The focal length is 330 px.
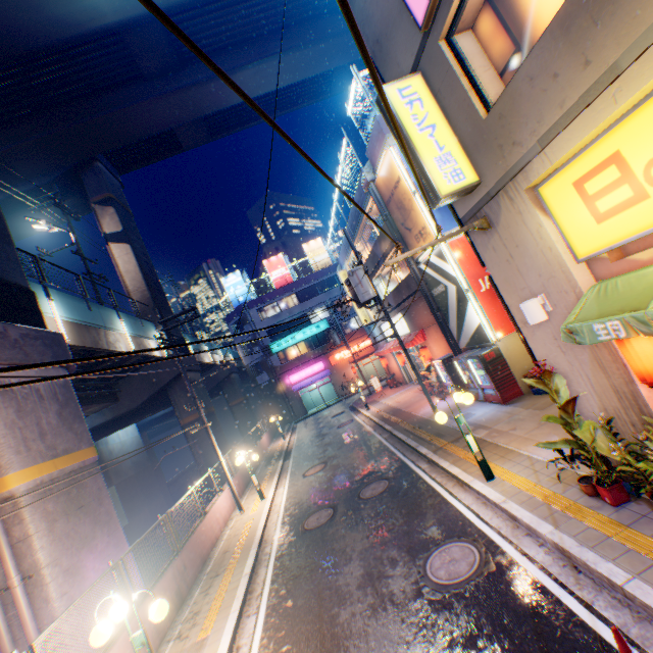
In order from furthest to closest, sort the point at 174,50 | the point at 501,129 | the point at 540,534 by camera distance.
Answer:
the point at 174,50 > the point at 540,534 > the point at 501,129

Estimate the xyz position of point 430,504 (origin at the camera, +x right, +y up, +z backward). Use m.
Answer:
(2.70, -4.65, -8.52)

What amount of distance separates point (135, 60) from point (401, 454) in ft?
87.7

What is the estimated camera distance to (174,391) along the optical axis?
2156 cm

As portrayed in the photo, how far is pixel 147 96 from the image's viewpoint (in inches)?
821

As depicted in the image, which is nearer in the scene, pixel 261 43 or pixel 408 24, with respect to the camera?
pixel 408 24

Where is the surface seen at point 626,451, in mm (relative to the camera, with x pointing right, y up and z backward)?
(4713, -1960, -5121)

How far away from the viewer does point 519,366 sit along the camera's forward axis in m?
12.5

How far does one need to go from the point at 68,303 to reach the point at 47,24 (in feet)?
44.2

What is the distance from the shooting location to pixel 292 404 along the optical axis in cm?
3962

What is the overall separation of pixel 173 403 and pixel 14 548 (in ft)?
46.4

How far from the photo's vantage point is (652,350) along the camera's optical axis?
451 cm

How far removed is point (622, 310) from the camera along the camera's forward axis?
4.23 meters

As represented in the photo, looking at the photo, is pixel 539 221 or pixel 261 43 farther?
pixel 261 43

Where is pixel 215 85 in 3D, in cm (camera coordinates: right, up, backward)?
(-742, 1617, -2188)

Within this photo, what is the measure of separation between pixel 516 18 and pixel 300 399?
125 ft

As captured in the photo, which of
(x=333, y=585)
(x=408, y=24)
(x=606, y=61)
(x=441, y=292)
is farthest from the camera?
(x=441, y=292)

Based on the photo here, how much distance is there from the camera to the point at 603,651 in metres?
3.83

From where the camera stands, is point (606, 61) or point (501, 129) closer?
point (606, 61)

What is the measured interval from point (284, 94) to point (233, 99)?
581 centimetres

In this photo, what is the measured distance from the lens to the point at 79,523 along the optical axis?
8.90m

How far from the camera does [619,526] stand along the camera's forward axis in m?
5.06

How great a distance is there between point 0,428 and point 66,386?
9.01 ft
